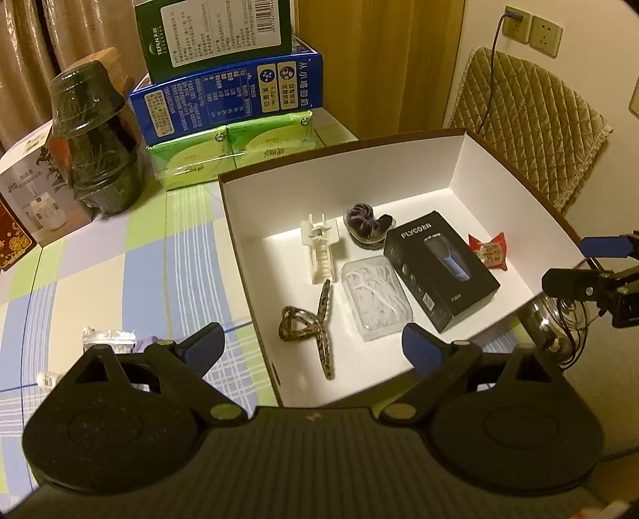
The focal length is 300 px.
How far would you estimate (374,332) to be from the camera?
0.281 metres

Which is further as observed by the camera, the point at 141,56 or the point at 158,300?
the point at 141,56

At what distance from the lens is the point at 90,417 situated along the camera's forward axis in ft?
0.151

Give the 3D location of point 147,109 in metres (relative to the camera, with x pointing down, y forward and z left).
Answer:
(-0.198, 0.325, 0.227)

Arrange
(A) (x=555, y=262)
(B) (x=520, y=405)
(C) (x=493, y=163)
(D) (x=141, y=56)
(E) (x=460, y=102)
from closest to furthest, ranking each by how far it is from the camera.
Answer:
(B) (x=520, y=405) < (A) (x=555, y=262) < (C) (x=493, y=163) < (E) (x=460, y=102) < (D) (x=141, y=56)

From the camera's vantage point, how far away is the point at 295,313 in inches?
11.29

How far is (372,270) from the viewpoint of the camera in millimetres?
310

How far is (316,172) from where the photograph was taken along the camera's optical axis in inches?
12.68

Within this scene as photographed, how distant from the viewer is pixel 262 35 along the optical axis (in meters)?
0.300

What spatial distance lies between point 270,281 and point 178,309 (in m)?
0.114

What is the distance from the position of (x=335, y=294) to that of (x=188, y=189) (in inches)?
11.63

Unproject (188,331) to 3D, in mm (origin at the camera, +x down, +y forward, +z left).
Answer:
(84, 299, 138)

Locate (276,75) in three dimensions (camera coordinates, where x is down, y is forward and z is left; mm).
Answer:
(-240, 346, 50)

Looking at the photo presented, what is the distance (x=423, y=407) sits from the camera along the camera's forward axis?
61mm

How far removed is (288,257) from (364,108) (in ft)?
1.672

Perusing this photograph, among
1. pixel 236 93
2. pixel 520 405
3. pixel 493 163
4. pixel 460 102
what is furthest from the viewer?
pixel 460 102

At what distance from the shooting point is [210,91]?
0.337 metres

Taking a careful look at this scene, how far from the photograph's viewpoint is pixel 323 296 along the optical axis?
30.9 centimetres

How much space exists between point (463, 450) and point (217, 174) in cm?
46.3

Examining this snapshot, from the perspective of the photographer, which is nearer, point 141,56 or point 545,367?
point 545,367

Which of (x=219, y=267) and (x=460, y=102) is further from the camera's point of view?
(x=460, y=102)

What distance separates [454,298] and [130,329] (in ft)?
1.176

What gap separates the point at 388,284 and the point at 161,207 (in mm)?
351
